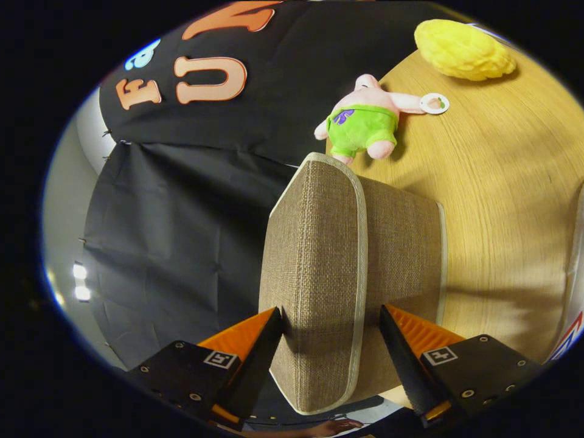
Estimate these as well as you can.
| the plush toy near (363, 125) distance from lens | 27.2 cm. |
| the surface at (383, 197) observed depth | 17.1 cm. |
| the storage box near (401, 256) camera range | 16.0 cm. |
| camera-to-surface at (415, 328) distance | 8.9 cm. |
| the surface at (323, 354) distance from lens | 10.9 cm. |
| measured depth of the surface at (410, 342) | 7.5 cm. |
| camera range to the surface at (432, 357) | 5.0 cm. |
